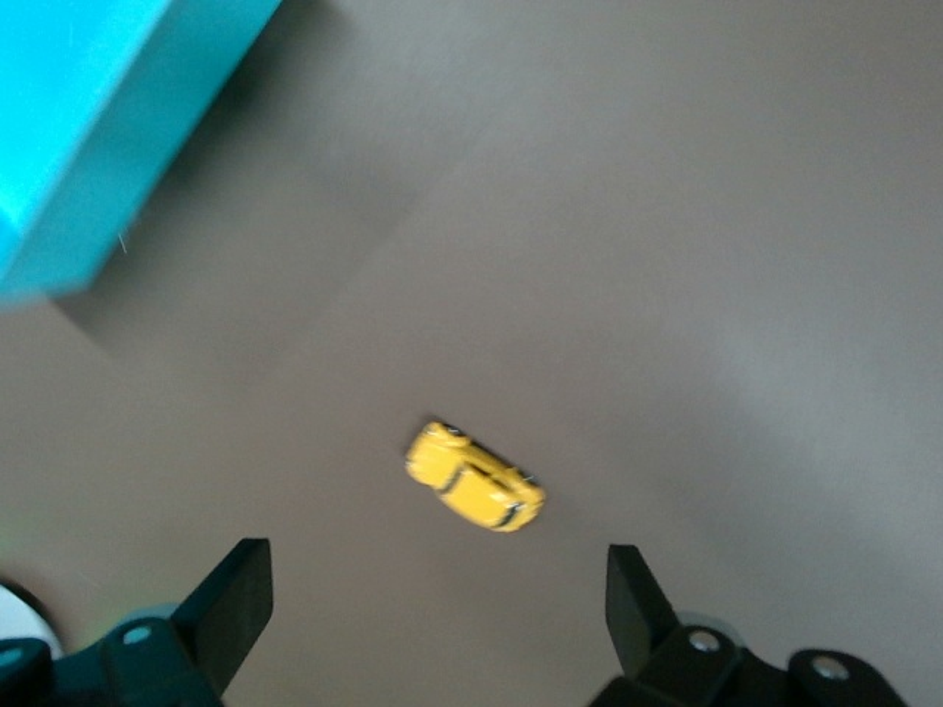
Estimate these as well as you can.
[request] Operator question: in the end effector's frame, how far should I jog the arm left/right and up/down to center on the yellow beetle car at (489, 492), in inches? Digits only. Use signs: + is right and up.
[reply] (0.8, -2.3)
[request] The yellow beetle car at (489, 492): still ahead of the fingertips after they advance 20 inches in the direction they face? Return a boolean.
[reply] false
